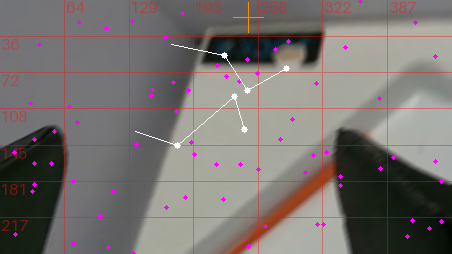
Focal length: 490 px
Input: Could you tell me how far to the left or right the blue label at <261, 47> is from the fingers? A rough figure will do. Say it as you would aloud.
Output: right by four centimetres
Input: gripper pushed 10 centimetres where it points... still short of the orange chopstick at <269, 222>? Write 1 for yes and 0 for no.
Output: 0
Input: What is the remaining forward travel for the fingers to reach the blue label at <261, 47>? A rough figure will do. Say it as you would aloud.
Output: twenty centimetres
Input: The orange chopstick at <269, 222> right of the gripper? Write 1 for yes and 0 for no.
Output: 1
